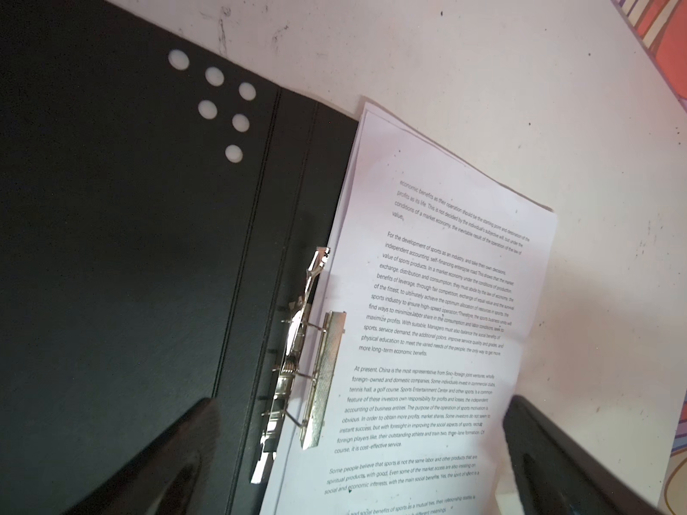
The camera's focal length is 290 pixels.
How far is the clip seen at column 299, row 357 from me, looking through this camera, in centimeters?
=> 16.7 cm.
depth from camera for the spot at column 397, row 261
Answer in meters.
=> 0.195 m.
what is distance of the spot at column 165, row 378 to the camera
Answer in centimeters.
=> 14.7 cm.
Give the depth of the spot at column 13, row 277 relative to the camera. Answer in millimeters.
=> 120 mm.
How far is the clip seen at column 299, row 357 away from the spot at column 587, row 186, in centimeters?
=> 32.3 cm.
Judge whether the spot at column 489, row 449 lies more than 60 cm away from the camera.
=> No.
